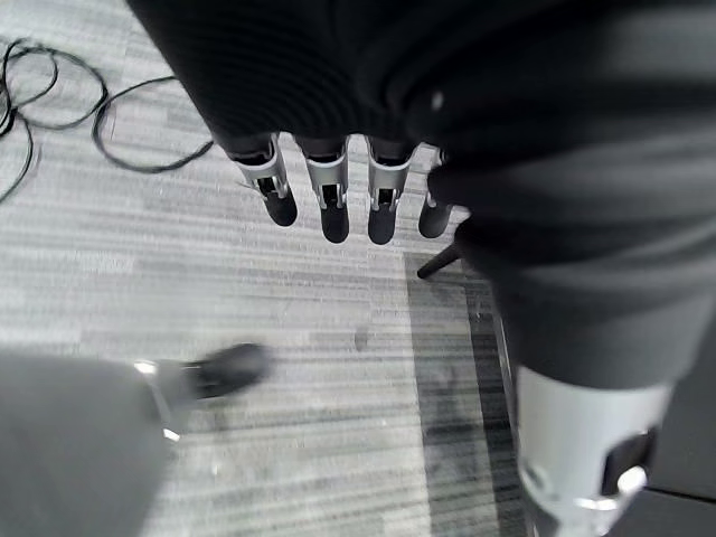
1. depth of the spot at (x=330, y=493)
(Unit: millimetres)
Close to 567 mm.
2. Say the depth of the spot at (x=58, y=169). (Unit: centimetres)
The depth is 55.8 cm.
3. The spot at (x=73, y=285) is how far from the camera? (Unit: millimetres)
It's roughly 527 mm from the lens.
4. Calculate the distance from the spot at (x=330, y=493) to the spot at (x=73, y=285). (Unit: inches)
Around 20.3 in, point to point.
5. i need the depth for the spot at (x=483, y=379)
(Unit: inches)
27.6 in from the camera.
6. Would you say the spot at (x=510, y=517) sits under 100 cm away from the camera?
Yes
